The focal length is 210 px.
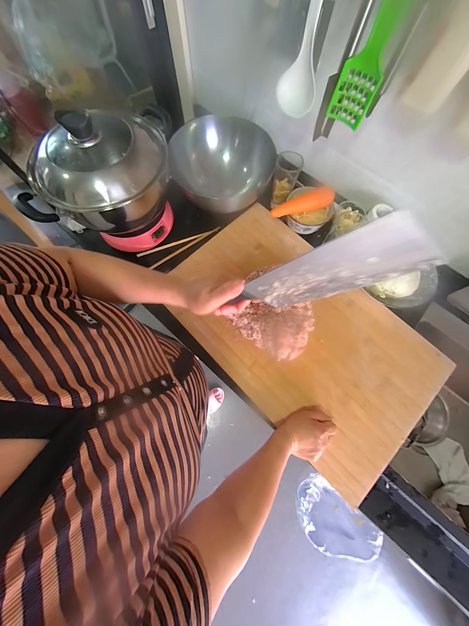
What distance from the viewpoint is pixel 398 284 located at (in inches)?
18.93

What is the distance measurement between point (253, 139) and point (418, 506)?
2.937 ft

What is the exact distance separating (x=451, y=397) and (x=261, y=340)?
649 millimetres

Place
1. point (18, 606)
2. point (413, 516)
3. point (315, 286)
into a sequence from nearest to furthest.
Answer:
1. point (18, 606)
2. point (315, 286)
3. point (413, 516)

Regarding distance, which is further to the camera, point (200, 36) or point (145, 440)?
point (200, 36)

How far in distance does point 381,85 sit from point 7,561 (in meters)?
0.639

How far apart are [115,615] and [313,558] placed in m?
1.396

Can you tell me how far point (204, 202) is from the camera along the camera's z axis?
518mm

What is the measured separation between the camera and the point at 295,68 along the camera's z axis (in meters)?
0.380

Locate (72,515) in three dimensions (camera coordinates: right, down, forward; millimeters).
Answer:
(-105, 131, 139)

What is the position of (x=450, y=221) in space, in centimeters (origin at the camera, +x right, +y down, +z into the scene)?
(48.4, -20.4, 48.0)

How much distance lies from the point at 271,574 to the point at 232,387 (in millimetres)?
1268

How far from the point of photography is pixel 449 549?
16.37 inches

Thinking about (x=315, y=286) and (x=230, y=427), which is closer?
(x=315, y=286)

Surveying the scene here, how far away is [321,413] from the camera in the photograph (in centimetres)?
44.8

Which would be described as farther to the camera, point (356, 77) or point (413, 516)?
point (413, 516)

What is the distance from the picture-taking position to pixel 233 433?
1061 millimetres

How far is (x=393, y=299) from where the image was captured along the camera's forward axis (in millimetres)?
513

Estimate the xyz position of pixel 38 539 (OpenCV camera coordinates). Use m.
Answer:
(-0.111, 0.129, 0.122)

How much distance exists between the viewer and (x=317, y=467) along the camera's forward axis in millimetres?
440

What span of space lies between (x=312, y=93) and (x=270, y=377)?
566 millimetres

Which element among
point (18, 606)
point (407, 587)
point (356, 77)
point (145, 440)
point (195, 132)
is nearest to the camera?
point (18, 606)

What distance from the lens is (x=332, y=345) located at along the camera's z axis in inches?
20.16
